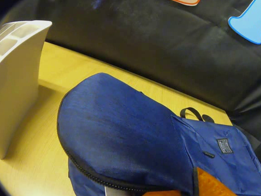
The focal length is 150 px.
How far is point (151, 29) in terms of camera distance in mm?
452

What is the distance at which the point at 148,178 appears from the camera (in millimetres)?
99

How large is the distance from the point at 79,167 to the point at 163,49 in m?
0.487

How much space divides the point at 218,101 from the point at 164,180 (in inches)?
22.98

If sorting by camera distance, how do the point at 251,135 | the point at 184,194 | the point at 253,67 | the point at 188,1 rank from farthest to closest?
the point at 251,135 → the point at 253,67 → the point at 188,1 → the point at 184,194

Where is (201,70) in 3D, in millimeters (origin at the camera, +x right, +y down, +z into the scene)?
(259, -122, 491)

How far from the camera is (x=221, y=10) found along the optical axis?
0.329 m

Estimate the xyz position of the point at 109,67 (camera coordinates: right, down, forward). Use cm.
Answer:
(-9.3, -13.4, 58.3)

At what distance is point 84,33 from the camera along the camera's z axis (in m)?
0.533

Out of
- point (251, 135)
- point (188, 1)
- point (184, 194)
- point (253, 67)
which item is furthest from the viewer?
point (251, 135)

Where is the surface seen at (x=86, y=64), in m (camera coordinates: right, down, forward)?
(-0.186, -0.142, 0.546)

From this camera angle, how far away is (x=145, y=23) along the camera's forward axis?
0.443 m

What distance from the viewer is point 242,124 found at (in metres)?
0.557

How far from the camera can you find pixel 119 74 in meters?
0.565

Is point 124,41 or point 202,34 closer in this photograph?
point 202,34

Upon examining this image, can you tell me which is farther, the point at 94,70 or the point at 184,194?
the point at 94,70

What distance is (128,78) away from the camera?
0.564 m

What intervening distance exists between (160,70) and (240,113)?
448 mm

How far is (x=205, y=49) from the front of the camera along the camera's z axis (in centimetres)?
43.5

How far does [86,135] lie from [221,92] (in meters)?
0.576

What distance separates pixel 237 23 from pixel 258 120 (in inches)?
21.14

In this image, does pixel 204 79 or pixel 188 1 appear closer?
pixel 188 1

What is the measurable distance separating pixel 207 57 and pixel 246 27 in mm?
199
